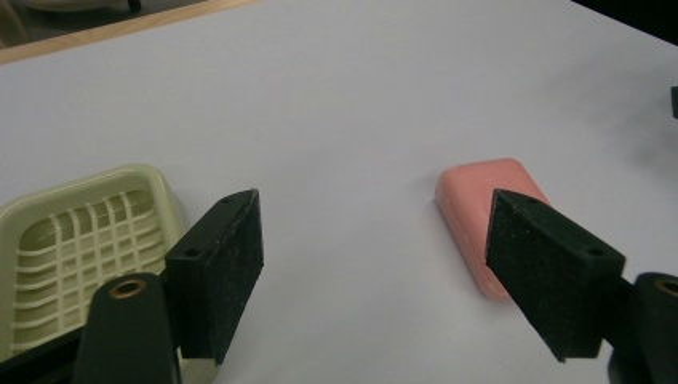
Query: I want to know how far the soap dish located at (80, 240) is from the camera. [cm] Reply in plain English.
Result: The distance from the camera to the soap dish located at (80, 240) is 18.1 centimetres.
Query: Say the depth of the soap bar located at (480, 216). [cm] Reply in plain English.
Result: The z-distance from the camera to the soap bar located at (480, 216) is 18.4 centimetres.
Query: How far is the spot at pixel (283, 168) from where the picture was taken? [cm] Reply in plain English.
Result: The depth of the spot at pixel (283, 168) is 23.7 centimetres.
